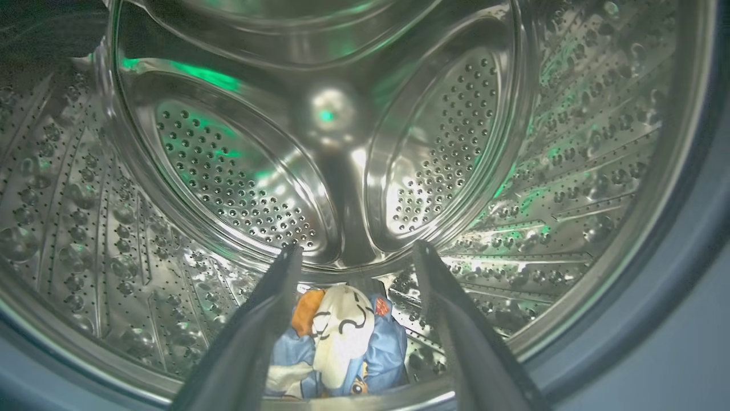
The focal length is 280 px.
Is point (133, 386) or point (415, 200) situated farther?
point (415, 200)

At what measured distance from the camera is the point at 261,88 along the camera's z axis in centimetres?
34.0

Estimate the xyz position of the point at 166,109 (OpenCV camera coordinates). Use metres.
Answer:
(-0.244, -0.135, 0.333)

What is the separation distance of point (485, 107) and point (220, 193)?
38.2cm

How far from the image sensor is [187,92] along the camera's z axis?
0.332m

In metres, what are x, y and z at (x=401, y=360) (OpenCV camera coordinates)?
(0.031, 0.122, 0.243)

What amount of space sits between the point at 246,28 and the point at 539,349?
0.391 meters

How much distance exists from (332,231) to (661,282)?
356 mm

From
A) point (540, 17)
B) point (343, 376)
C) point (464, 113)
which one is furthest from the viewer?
point (464, 113)

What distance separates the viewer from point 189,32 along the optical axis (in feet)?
0.972

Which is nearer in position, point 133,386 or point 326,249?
point 133,386

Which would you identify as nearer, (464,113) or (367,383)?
(367,383)

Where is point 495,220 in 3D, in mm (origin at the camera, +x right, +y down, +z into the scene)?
(176, 1, 379)

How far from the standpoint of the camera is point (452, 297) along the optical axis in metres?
0.079

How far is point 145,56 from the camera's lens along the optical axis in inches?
11.71

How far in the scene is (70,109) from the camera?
25.1cm

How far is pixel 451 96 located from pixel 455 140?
0.060 m

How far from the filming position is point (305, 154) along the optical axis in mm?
374

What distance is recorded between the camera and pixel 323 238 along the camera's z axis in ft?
1.410

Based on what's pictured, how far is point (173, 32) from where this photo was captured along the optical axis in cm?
29.4

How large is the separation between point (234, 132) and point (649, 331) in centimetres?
41.4

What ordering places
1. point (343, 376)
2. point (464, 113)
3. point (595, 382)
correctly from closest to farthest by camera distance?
1. point (595, 382)
2. point (343, 376)
3. point (464, 113)

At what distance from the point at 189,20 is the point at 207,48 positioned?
0.099 ft
